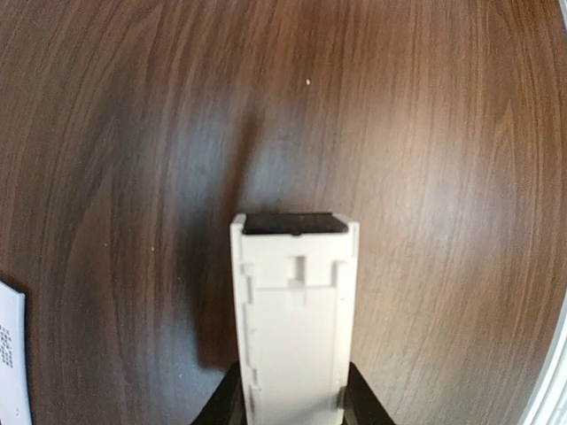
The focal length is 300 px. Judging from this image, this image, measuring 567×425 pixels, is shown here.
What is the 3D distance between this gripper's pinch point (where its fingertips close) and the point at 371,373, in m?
0.050

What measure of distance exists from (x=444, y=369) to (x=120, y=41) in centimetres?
22.5

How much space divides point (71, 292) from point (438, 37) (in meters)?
0.217

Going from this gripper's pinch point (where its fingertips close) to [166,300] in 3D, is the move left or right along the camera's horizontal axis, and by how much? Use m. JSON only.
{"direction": "left", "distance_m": 0.052}

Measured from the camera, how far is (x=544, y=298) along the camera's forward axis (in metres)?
0.135

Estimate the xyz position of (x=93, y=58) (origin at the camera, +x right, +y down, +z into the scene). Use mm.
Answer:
(-92, -75, 104)

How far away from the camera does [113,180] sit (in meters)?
0.108

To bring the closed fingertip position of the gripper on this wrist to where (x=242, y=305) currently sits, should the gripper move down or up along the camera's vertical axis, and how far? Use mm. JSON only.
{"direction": "up", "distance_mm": 33}

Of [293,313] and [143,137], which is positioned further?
[143,137]

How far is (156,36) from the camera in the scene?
0.107 metres

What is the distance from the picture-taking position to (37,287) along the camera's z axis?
4.10 inches

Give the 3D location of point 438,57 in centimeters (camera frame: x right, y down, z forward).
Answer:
(7.4, -8.2, 12.2)

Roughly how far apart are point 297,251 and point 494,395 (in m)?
0.174

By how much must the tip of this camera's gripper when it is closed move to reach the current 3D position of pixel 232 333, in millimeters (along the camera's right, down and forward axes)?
(-25, -7, 22)

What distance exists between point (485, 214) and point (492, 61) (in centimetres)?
8.9

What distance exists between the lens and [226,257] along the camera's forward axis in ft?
0.373

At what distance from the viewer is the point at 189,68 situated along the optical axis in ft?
0.359

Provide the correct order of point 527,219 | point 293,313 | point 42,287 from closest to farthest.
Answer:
point 293,313 → point 42,287 → point 527,219

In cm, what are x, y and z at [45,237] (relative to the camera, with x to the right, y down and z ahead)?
(-11.1, 0.7, 10.4)

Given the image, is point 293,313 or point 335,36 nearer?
point 293,313

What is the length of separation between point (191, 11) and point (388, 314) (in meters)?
0.163

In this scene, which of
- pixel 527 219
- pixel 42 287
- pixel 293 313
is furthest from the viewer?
pixel 527 219

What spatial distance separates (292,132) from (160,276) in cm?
7.8

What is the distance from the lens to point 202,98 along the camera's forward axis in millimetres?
111

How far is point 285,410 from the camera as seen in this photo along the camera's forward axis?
76 millimetres

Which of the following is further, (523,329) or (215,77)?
(523,329)

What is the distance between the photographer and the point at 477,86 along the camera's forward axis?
0.125 meters
